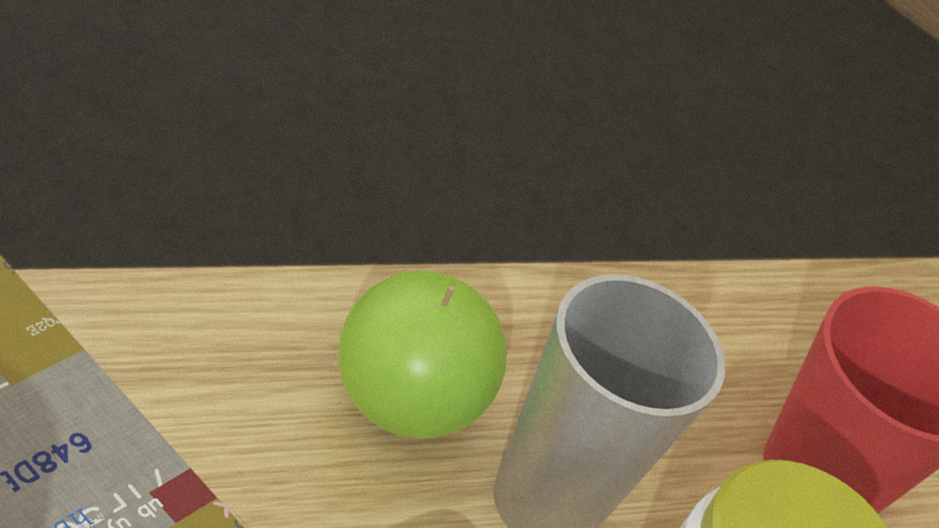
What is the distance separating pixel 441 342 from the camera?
0.59 meters

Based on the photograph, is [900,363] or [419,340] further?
[900,363]

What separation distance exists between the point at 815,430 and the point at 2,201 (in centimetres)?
146.9

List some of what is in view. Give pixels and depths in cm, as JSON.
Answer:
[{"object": "cup", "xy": [888, 375], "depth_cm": 68.1}]

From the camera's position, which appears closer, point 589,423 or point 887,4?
point 589,423

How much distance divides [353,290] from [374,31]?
67.56 inches

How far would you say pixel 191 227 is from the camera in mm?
1959

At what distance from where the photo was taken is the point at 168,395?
61.1 centimetres

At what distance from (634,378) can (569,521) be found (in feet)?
0.21

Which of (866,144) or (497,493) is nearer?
(497,493)

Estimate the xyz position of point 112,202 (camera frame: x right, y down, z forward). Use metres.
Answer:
(-0.467, -0.081, 1.949)

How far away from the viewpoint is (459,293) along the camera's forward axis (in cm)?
60.9

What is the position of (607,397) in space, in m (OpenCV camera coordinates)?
(0.049, 0.048, 0.532)

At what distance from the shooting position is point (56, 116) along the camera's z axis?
79.63 inches

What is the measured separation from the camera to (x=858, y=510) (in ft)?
1.72

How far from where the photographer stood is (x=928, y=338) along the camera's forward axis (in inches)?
26.16

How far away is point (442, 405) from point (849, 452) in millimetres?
175

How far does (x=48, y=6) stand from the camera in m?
2.17
